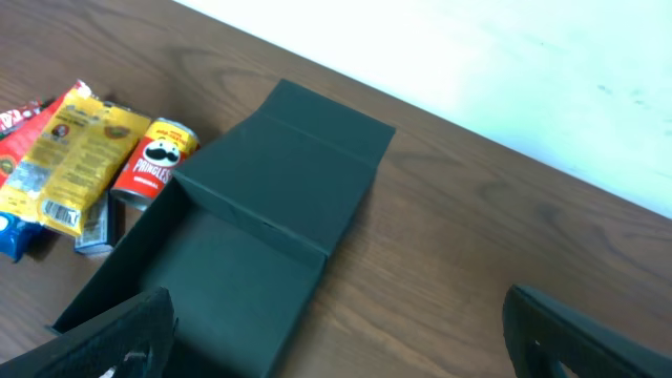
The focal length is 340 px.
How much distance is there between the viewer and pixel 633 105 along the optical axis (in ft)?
1.363

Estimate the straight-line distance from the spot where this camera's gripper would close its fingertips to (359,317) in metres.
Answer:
0.335

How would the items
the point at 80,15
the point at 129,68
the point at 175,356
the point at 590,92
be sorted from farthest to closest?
the point at 80,15 > the point at 129,68 > the point at 590,92 > the point at 175,356

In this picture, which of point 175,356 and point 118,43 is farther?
point 118,43

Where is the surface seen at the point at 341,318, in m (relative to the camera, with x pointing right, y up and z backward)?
(0.011, -0.156, -0.403)

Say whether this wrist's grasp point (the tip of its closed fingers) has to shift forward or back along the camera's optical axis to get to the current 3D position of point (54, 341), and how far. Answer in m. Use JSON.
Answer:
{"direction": "back", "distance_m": 0.027}

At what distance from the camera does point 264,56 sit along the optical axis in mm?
568

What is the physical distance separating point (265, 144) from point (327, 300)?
8.63 inches

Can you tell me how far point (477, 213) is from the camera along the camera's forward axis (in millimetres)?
476

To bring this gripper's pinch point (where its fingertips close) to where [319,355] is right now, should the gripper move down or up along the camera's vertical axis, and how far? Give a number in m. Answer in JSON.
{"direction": "down", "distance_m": 0.156}

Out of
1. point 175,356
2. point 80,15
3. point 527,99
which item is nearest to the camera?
point 175,356

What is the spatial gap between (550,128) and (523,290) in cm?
49.5

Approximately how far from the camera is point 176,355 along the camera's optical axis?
14.66 inches

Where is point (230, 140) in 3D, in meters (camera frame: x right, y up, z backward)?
(-0.134, 0.062, -0.447)

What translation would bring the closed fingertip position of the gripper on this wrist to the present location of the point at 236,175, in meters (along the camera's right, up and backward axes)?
(-0.113, 0.048, -0.308)

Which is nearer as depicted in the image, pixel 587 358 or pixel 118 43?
pixel 587 358

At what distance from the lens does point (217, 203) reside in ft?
1.277

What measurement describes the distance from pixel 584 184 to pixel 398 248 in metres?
0.314

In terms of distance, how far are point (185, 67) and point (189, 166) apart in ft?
0.782

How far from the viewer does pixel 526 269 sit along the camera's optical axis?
0.447 m

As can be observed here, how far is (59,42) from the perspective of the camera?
546 millimetres

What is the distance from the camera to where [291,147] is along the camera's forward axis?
1.556ft

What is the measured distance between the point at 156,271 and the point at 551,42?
1.794 feet

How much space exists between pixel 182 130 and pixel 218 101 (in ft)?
0.382

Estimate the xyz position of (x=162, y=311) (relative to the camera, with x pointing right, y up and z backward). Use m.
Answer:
(-0.047, -0.034, -0.094)

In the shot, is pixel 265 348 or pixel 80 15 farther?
pixel 80 15

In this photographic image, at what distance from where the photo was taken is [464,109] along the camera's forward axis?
52.8 centimetres
